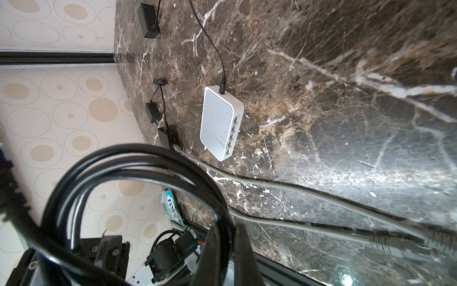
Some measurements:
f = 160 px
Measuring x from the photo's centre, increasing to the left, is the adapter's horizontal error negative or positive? positive
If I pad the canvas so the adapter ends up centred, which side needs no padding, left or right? right
